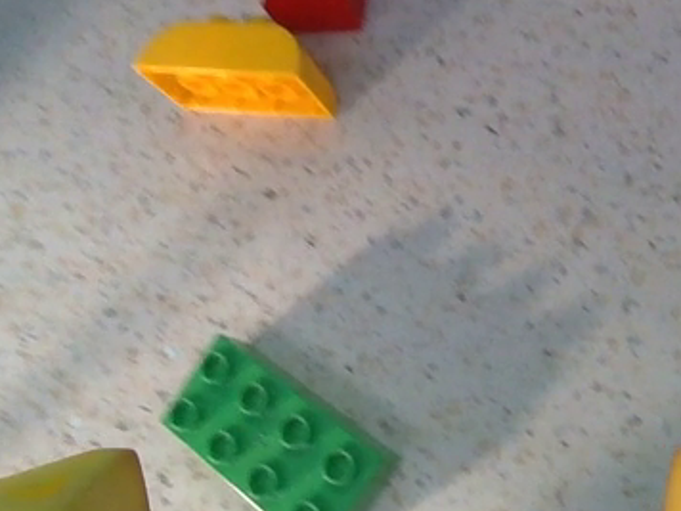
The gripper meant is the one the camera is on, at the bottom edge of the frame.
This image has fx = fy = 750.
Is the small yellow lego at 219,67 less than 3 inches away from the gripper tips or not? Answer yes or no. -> No.
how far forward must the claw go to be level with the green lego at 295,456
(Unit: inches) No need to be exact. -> 3
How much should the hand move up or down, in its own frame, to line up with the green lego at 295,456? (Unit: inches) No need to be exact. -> 3 down
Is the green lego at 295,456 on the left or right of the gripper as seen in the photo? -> left
